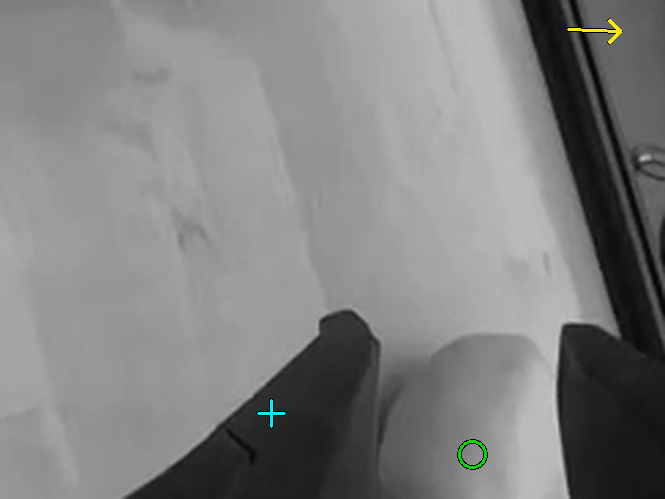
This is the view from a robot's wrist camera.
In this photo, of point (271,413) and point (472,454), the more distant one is point (472,454).
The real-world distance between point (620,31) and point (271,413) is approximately 2.22 m.
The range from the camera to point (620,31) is 2.10 m.
